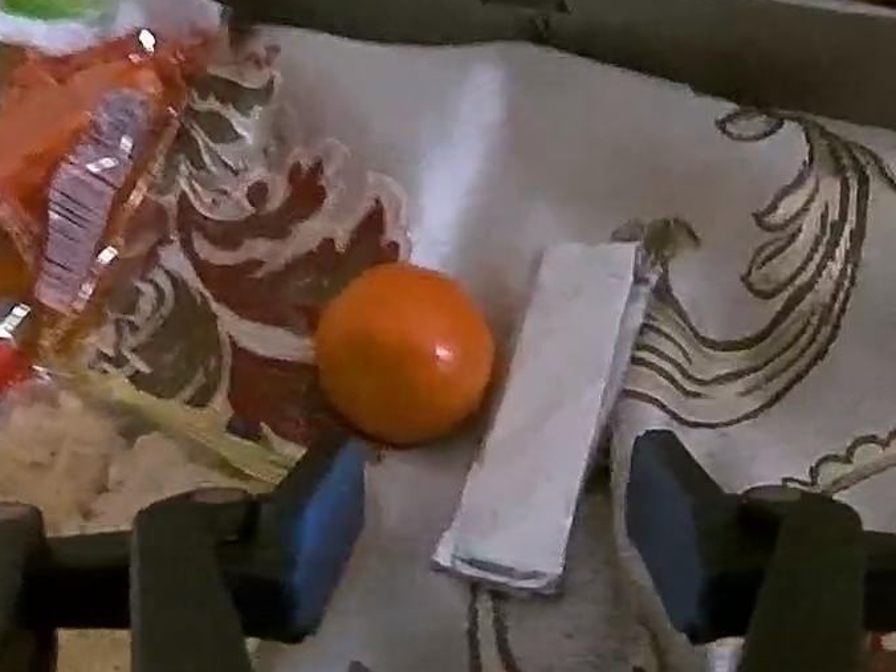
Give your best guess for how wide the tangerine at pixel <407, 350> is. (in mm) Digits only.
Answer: 35
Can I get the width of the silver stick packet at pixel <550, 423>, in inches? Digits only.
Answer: 0.8
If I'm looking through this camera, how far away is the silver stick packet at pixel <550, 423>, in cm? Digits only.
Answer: 17.6
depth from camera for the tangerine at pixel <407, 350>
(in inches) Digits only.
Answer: 7.0
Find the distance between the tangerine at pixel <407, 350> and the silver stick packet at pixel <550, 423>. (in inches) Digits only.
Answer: 1.1
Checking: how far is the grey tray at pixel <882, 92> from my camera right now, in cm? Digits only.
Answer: 18.9
